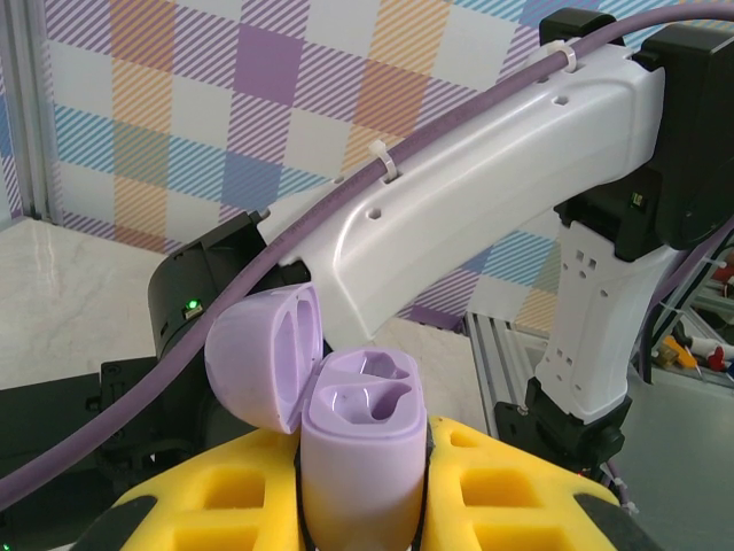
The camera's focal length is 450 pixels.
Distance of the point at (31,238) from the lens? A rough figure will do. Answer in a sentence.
In camera coordinates, the point at (31,238) has a depth of 64 centimeters.
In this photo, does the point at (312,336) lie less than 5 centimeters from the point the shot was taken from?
no
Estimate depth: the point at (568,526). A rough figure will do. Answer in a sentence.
The depth of the point at (568,526) is 5 centimeters.
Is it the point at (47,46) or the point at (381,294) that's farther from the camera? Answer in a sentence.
Between the point at (47,46) and the point at (381,294), the greater distance from the camera belongs to the point at (47,46).
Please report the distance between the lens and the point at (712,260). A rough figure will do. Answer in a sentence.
The point at (712,260) sits 59 centimeters from the camera.
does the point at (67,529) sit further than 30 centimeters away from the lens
no
